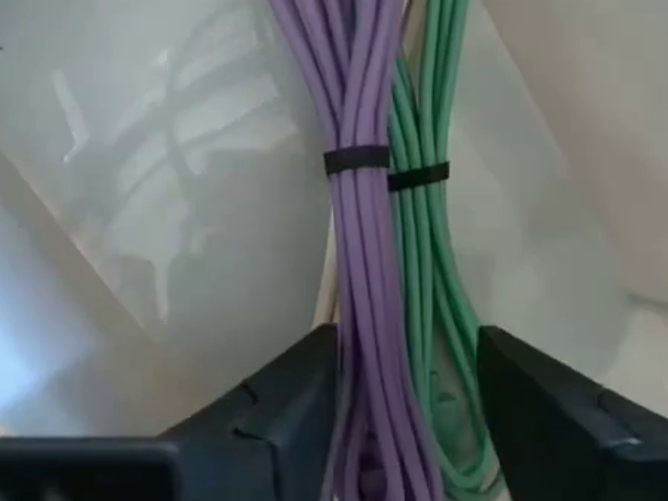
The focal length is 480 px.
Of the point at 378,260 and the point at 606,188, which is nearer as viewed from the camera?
the point at 378,260

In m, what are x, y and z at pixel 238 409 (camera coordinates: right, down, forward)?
(-0.013, 0.022, 0.067)

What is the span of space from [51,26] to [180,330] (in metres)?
0.078

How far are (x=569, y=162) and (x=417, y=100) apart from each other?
56 millimetres

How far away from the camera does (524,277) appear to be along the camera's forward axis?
13.6cm

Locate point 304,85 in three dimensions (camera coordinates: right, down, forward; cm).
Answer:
(-0.7, -4.2, 12.4)

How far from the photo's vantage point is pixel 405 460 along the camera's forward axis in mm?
97

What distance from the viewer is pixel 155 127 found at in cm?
12.1

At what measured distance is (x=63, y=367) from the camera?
0.289 ft

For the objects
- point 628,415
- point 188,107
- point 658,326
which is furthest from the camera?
point 658,326

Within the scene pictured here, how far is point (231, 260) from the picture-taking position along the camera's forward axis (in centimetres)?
12.6

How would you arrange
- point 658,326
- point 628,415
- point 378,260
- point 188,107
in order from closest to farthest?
point 628,415 < point 378,260 < point 188,107 < point 658,326

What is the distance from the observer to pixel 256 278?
127mm

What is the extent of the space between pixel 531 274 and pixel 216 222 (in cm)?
8.9

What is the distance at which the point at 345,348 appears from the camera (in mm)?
100

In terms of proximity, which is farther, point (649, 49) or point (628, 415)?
point (649, 49)

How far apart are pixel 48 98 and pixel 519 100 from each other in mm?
120

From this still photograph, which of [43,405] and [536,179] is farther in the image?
[536,179]

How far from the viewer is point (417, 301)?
10.9cm

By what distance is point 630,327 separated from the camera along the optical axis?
14.4 centimetres

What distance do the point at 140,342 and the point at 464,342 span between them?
81 mm

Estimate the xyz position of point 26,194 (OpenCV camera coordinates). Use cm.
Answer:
(-7.1, -1.3, 11.6)

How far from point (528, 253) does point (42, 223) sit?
0.125 m
